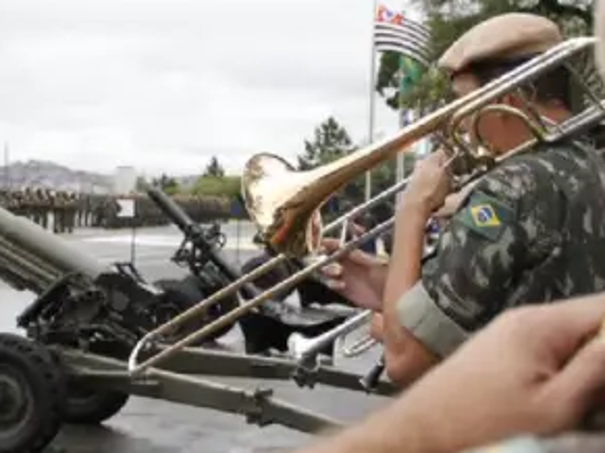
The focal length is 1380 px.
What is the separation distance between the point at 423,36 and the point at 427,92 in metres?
9.93

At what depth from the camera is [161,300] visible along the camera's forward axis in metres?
8.67

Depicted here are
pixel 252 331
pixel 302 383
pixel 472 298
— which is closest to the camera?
pixel 472 298

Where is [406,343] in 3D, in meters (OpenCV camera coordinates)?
(0.22, 0.25, 2.91)

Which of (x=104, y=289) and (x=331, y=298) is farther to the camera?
(x=331, y=298)

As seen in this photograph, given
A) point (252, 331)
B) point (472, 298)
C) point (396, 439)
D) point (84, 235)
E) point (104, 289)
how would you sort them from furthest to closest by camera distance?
point (84, 235)
point (252, 331)
point (104, 289)
point (472, 298)
point (396, 439)

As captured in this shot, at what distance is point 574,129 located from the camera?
3220mm

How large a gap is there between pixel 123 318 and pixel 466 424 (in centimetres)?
764

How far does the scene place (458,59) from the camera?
3376 millimetres

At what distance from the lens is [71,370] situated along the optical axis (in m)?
7.86

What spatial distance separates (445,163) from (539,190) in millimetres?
553

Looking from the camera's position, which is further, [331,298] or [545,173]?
[331,298]

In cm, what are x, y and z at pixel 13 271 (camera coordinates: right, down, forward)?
(-186, 29, 885)

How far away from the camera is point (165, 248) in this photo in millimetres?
38077

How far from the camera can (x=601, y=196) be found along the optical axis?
297 cm

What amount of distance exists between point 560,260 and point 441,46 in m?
30.2

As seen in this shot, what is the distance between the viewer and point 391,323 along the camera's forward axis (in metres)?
2.98

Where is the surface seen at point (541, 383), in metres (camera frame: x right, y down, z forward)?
(0.15, 0.10, 0.87)

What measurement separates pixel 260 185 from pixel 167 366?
11.7 feet

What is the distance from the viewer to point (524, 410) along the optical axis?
2.81 feet

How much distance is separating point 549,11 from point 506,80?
28220 millimetres

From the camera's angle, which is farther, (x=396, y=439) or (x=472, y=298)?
(x=472, y=298)

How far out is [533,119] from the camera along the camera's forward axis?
3270 millimetres
